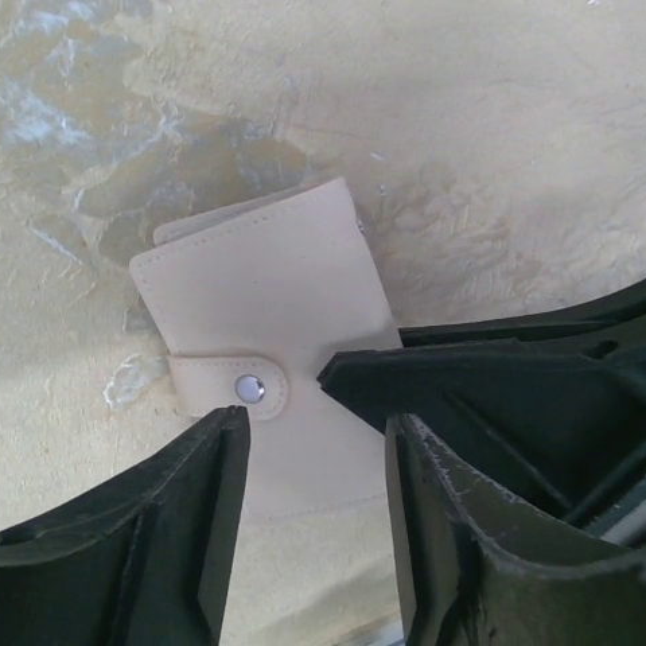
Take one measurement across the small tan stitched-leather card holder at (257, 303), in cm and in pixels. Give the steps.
Real size ≈ 7.6 cm
Opposite edges: (178, 393), (392, 316)
Size in pixels = √((392 − 178)² + (393 − 316)²) = 227 px
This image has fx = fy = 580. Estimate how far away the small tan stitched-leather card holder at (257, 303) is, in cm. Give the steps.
Distance = focal length × real size ÷ size in pixels = 580 × 7.6 ÷ 227 = 19.4 cm
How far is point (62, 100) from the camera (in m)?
0.18
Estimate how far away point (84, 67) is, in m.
0.19
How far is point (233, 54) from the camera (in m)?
0.21
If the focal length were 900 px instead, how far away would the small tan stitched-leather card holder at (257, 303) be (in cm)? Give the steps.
Distance = focal length × real size ÷ size in pixels = 900 × 7.6 ÷ 227 = 30.1 cm
